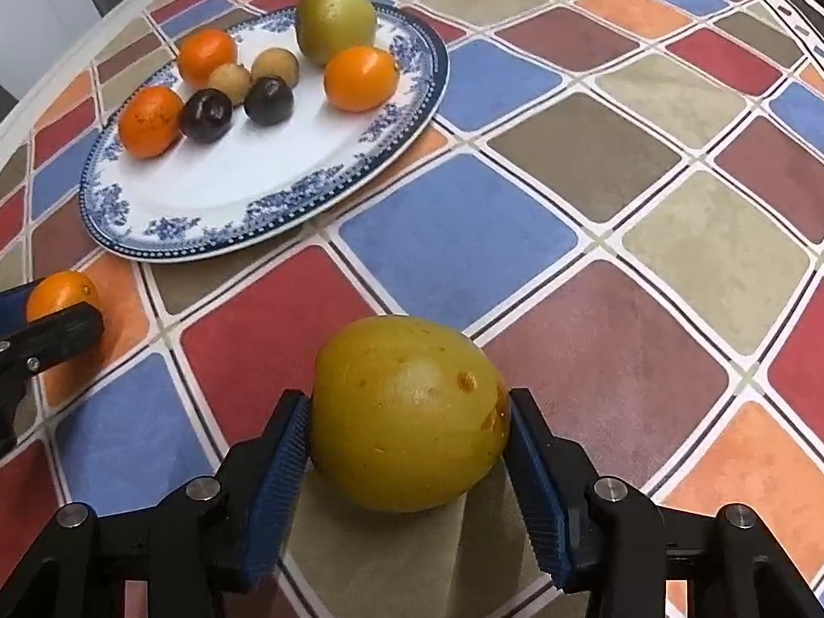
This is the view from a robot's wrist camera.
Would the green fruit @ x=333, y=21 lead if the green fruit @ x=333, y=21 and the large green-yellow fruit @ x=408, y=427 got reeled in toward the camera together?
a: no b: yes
a
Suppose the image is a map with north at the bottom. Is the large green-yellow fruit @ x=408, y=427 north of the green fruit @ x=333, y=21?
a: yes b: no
a
